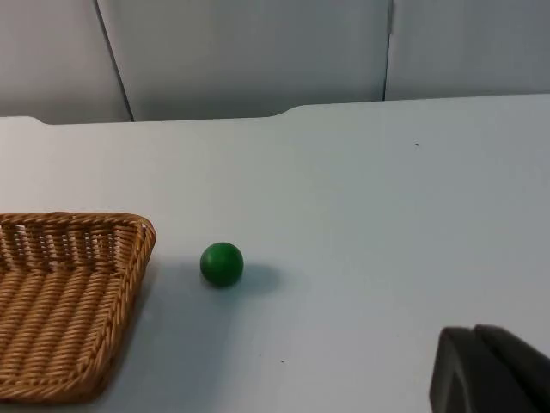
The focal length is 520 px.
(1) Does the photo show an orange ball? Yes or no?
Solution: No.
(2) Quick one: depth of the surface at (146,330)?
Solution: 50.9cm.
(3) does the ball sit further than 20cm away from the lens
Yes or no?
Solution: Yes.
